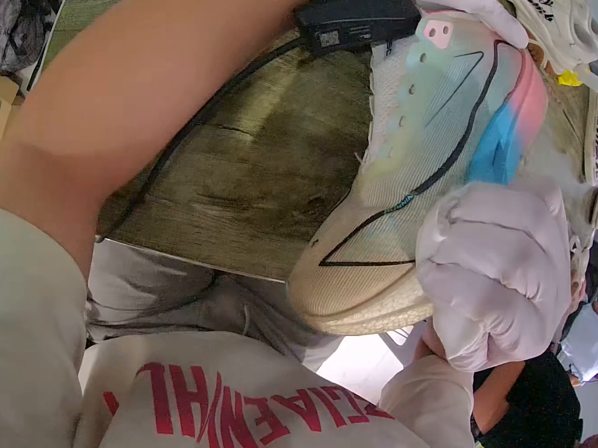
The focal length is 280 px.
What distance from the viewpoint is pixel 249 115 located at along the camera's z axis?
7.26 inches

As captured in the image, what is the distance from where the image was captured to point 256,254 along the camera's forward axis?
22.7cm

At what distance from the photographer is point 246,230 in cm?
21.8

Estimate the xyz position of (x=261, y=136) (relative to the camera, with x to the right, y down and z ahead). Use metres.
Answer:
(-0.026, -0.064, 0.192)

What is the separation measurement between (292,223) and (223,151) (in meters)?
0.079

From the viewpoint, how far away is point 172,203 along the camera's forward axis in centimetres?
19.6

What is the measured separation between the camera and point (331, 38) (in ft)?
0.565

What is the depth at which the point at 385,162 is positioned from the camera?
0.133m

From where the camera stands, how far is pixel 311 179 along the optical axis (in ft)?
0.696

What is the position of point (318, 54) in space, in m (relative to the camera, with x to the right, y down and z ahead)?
(0.018, -0.126, 0.176)

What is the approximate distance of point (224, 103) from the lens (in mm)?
177

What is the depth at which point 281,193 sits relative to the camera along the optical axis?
0.695ft

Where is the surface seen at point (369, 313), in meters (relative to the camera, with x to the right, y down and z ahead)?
(0.037, 0.046, 0.133)
